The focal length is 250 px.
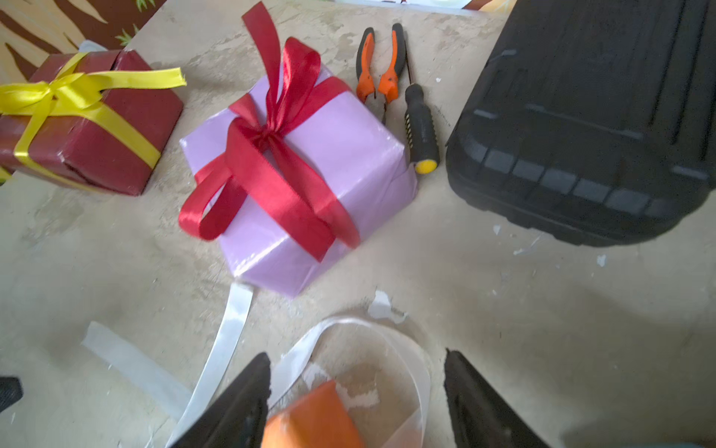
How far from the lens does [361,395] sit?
18.5cm

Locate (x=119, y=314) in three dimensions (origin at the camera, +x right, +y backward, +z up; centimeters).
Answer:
(-23.6, -24.9, -8.4)

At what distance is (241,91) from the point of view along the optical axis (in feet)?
1.077

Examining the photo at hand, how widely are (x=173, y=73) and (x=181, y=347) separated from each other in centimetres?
26.2

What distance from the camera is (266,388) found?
0.090 m

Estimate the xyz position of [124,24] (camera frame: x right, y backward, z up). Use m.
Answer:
(-0.434, -0.468, 0.346)

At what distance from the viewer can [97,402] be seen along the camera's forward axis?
0.730 ft

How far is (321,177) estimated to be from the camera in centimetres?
16.0

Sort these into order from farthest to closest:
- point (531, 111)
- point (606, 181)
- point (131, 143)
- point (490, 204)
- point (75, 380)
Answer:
point (131, 143)
point (75, 380)
point (490, 204)
point (531, 111)
point (606, 181)

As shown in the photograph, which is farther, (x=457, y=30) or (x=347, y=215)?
(x=457, y=30)

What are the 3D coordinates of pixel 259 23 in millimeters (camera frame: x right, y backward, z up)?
(-69, -179, 133)

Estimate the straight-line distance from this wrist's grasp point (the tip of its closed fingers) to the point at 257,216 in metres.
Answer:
0.105

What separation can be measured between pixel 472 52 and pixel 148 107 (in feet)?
1.221

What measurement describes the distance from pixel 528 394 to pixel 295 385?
0.165 metres

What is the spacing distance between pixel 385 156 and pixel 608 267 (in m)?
0.181

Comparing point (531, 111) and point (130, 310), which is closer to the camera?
point (531, 111)

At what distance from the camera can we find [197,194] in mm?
148

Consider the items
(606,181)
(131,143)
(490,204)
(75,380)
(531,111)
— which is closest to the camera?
(606,181)

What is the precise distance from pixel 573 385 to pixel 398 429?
11.9 centimetres

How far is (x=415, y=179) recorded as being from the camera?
0.207 m

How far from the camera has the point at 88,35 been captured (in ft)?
1.420

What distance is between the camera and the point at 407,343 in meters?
0.191

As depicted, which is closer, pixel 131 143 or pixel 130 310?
pixel 130 310

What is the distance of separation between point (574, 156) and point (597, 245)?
7.4 centimetres

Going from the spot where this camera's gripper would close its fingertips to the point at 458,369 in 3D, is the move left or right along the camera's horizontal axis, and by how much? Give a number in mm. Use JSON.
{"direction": "right", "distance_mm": 34}

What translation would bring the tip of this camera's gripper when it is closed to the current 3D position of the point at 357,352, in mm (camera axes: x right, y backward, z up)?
(0, -100, -43)

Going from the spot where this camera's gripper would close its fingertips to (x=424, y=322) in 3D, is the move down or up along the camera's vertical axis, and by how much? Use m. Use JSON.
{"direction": "down", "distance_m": 0.021}
